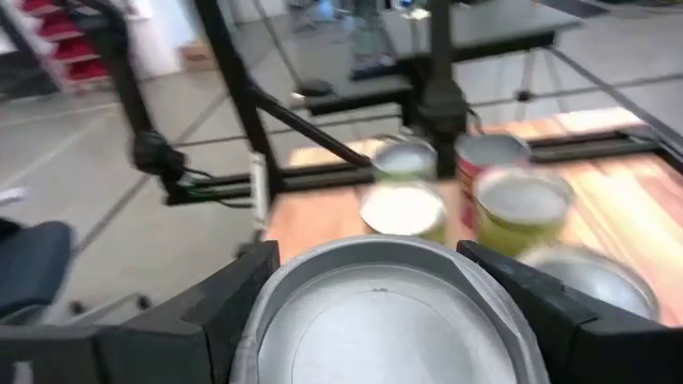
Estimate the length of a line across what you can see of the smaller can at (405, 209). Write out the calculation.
Physical span ~ 7.0 cm
Opposite edges: (361, 202), (446, 216)
Span in pixels = sqrt((446 - 361)**2 + (216 - 202)**2) = 86 px
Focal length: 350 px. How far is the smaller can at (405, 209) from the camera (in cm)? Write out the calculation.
Distance from the camera = focal length * physical span / span in pixels = 350 * 7.0 / 86 = 28.5 cm
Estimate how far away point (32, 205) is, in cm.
264.0
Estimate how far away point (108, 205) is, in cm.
244.7
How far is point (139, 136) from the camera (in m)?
0.679
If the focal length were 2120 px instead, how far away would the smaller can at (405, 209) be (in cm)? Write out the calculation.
Distance from the camera = focal length * physical span / span in pixels = 2120 * 7.0 / 86 = 172.6 cm
